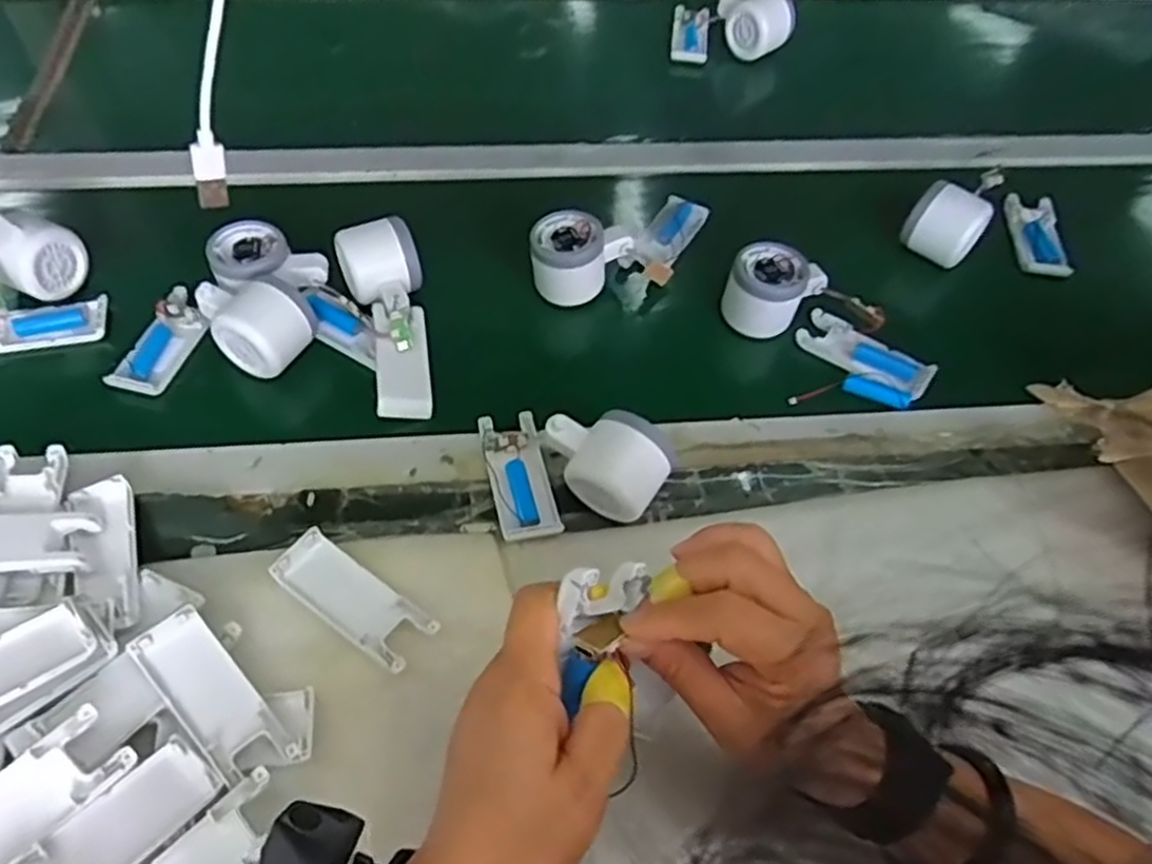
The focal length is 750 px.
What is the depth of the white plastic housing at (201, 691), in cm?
40.9
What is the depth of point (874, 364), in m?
0.59
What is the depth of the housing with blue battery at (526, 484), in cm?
51.7
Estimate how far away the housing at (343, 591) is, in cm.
45.3
